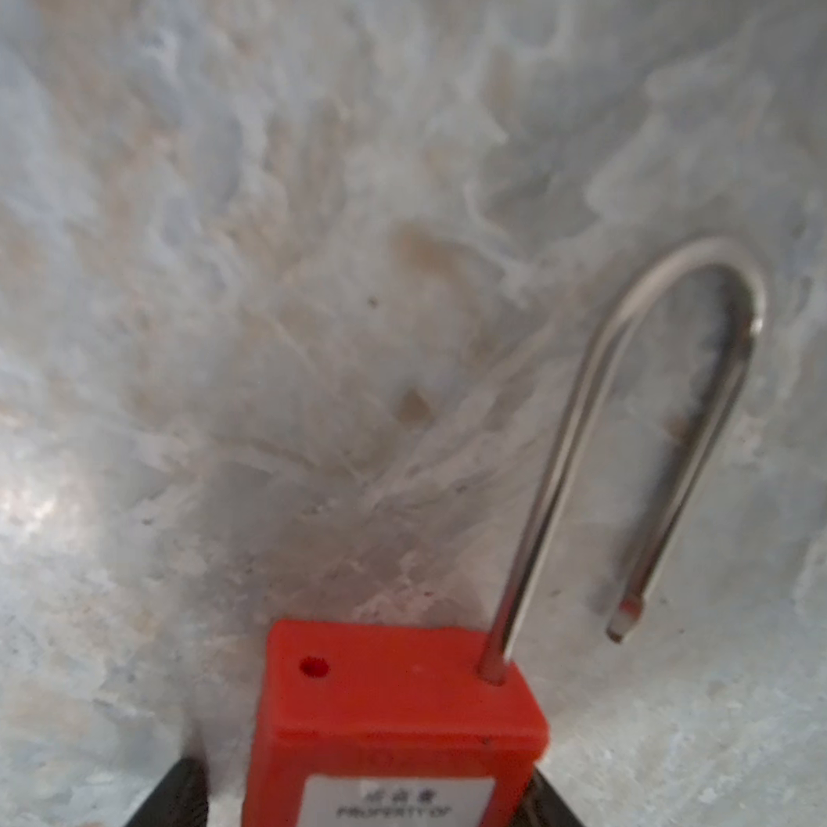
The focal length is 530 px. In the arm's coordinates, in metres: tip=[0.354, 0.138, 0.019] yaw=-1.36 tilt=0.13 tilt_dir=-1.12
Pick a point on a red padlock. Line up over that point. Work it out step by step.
Red padlock: at (388, 766)
Going straight down, the gripper lands at: (334, 794)
Offset right in the image ≈ 0.004 m
Offset up in the image ≈ 0.026 m
Image right, in the arm's axes = (cos(yaw), sin(yaw)) = (cos(-1.36), sin(-1.36)) = (0.209, -0.978)
Image up, in the arm's axes = (-sin(yaw), cos(yaw)) = (0.978, 0.209)
Move = offset right × image right + offset up × image up = 0.004 × (0.209, -0.978) + 0.026 × (0.978, 0.209) = (0.026, 0.002) m
Target = tip + move = (0.354, 0.138) + (0.026, 0.002) = (0.380, 0.140) m
Length of the move = √(0.026² + 0.002²) = 0.026 m
Lined up to begin with (within 0.02 m)? 0.026 ≥ 0.02, so no
